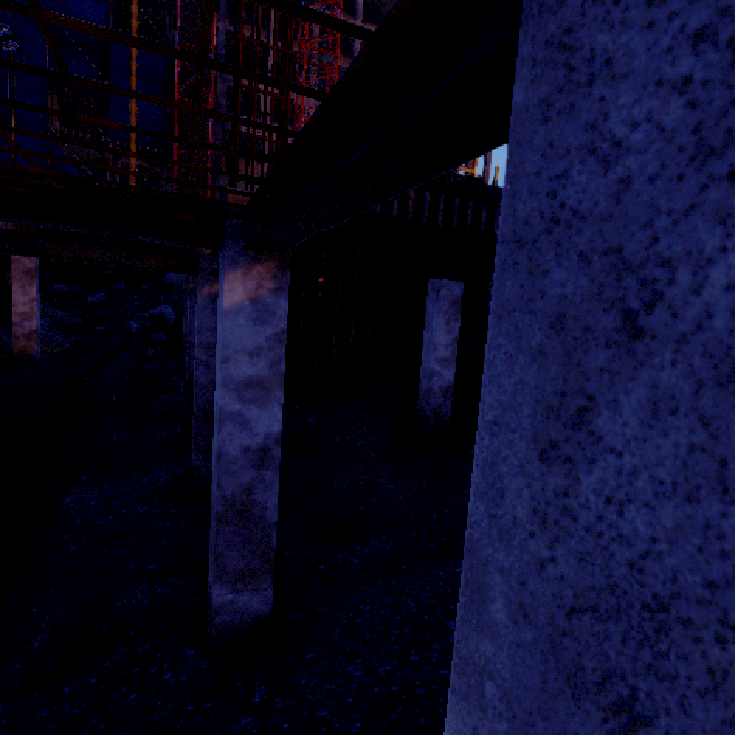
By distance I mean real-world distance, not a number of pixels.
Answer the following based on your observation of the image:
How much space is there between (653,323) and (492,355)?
28 cm

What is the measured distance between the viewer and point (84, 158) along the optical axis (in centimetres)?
4651

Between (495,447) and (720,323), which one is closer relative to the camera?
(720,323)

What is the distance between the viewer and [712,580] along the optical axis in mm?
407

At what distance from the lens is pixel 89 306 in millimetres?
33105

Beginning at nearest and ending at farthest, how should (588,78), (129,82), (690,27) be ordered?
(690,27), (588,78), (129,82)

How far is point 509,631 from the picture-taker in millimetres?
667

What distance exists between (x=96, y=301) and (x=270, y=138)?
32517 mm

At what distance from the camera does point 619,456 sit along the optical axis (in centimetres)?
51

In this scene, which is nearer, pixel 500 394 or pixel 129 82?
pixel 500 394

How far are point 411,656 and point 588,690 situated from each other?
14.6ft

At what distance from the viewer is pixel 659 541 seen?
46cm

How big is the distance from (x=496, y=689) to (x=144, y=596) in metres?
6.34

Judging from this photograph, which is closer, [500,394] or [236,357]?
[500,394]

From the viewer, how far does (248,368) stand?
4990 mm

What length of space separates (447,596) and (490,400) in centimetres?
572

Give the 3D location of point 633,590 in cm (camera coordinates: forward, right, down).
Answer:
(48, 28, 23)

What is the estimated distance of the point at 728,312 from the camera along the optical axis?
1.35ft

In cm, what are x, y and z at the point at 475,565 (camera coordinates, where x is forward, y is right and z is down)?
(76, 17, 32)

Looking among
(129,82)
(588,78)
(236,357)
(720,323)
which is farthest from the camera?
(129,82)

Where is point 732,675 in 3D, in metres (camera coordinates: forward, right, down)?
(0.38, 0.31, 0.27)

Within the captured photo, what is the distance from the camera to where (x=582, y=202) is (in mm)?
586

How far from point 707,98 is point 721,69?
0.9 inches
